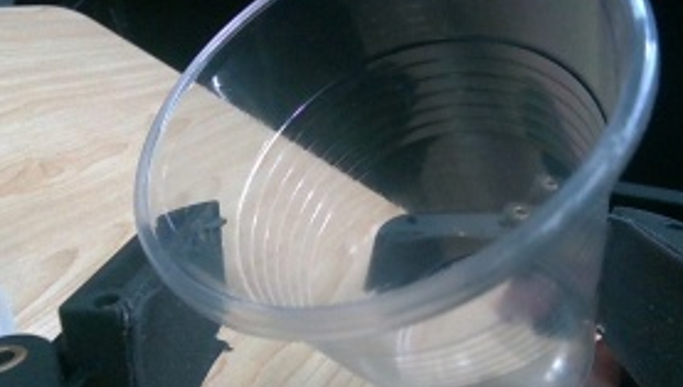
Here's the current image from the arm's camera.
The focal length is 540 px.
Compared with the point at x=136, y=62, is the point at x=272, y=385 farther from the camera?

no

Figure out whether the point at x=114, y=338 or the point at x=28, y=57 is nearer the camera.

The point at x=114, y=338 sits closer.

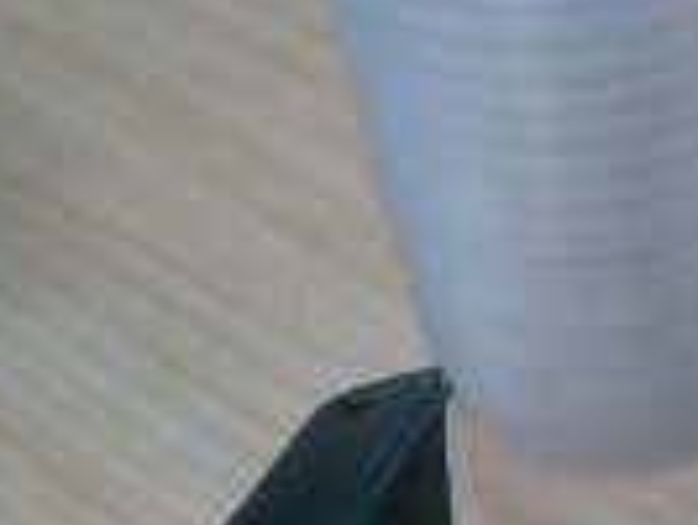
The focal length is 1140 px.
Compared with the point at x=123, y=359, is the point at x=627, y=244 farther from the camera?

no

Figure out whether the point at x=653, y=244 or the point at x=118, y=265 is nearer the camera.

The point at x=653, y=244 sits closer.

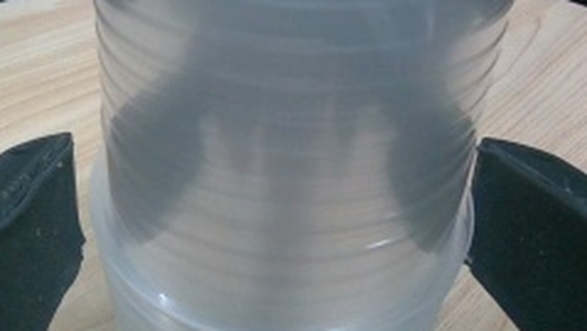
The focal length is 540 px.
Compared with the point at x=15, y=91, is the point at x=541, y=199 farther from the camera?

no

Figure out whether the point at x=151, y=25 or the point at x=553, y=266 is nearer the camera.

The point at x=151, y=25 sits closer.

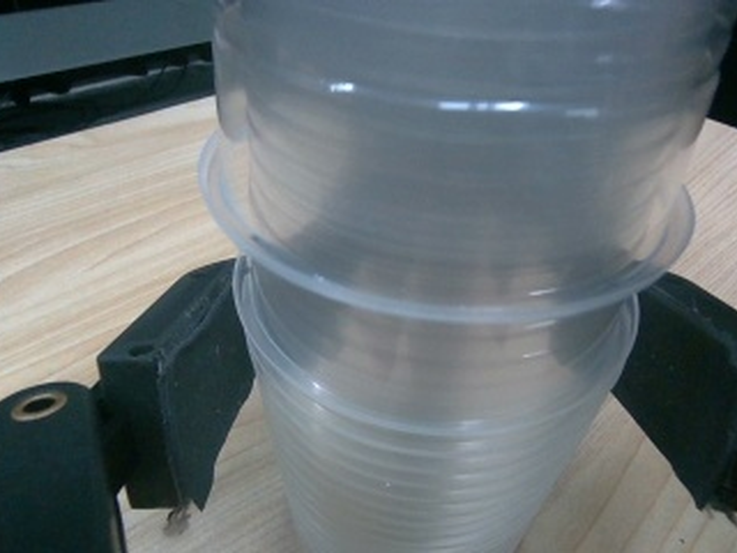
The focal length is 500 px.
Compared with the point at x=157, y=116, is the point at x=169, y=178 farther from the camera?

no

